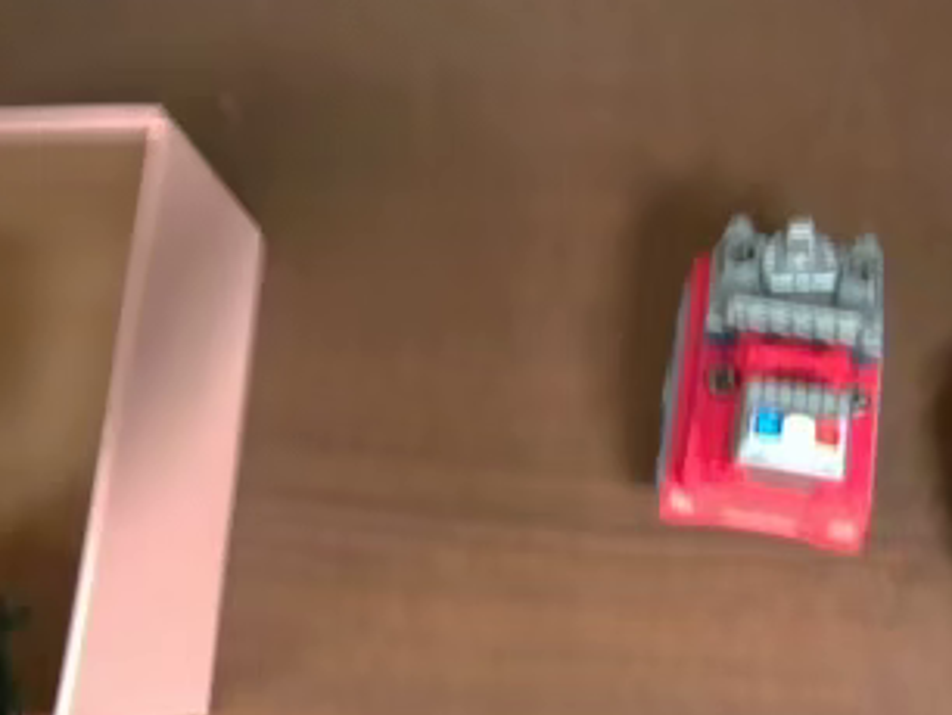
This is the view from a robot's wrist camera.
Taking its longest dimension, the red toy truck @ x=776, y=368 measures about 10 centimetres.
As far as I can tell, the red toy truck @ x=776, y=368 is 31 centimetres from the camera.
The true width of the red toy truck @ x=776, y=368 is 7 centimetres.
